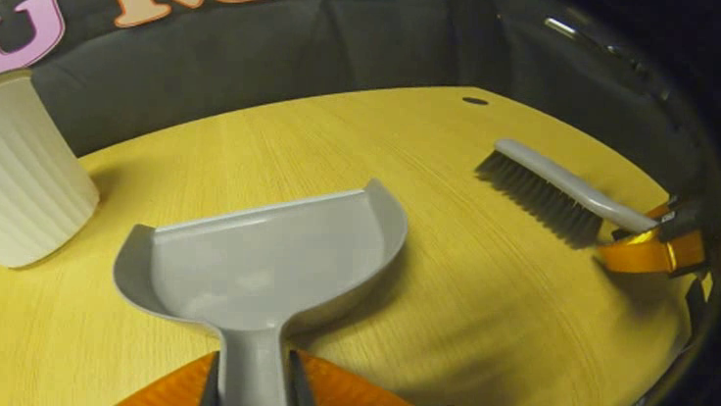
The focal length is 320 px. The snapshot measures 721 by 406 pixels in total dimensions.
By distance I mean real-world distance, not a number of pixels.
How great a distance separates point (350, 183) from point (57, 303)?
295mm

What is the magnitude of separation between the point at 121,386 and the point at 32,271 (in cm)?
21.5

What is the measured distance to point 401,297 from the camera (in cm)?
18.2

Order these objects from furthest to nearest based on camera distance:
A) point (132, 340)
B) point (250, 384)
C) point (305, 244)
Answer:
point (305, 244) > point (132, 340) > point (250, 384)

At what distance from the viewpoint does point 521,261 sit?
0.21 metres

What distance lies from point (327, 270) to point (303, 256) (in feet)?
0.07

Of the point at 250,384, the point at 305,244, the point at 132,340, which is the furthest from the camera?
the point at 305,244

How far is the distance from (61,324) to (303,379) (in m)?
0.20

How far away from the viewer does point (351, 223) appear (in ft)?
0.76

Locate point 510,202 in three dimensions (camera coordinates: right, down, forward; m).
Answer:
(0.144, -0.006, 0.274)

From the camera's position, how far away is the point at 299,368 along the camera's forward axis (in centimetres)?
10.6

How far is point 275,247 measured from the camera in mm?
209

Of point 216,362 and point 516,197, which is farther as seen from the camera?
point 516,197

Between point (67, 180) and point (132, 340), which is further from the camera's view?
point (67, 180)

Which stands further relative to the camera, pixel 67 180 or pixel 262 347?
pixel 67 180

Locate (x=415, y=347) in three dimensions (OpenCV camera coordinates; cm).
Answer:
(3.5, 8.5, 15.2)

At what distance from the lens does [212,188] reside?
300mm

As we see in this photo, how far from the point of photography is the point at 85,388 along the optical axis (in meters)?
0.10

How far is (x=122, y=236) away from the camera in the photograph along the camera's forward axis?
0.23 meters

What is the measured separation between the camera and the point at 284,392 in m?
0.09

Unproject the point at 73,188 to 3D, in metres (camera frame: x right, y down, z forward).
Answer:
(-0.288, -0.031, 0.224)

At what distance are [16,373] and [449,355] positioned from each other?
30.0 cm

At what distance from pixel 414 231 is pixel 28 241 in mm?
362
